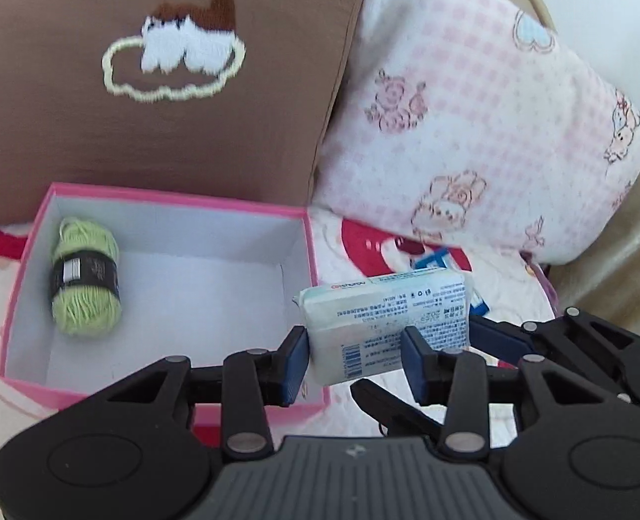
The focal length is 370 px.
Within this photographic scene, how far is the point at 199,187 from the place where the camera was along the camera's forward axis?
0.40m

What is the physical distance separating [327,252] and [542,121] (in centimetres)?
36.5

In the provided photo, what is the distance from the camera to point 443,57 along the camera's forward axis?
36.4 centimetres

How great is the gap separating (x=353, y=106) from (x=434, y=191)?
6.75 inches

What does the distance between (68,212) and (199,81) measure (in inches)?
7.73

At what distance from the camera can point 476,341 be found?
166 millimetres

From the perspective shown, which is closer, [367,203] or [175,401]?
[175,401]

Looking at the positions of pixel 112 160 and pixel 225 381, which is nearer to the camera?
pixel 225 381

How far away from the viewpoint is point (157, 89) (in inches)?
12.77

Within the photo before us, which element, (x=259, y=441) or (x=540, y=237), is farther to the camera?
(x=540, y=237)

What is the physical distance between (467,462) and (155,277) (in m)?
0.41

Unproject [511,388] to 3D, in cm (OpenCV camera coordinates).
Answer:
(5.1, 3.5, 8.7)

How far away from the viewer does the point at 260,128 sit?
383 millimetres

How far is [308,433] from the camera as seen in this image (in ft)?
1.21

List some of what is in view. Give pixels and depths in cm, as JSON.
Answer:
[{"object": "white tissue pack", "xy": [390, 299], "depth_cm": 15.3}, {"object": "pink box", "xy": [176, 200], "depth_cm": 35.4}, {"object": "pink-checked pillow", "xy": [475, 115], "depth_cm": 42.5}, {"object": "brown pillow", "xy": [151, 90], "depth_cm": 32.3}, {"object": "green yarn ball", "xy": [86, 279], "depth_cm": 30.8}]

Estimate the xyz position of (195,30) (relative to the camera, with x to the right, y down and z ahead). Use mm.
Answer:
(-129, -224, 303)

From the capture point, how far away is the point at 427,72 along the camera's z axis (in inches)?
14.93

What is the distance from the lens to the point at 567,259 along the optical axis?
68.6 centimetres
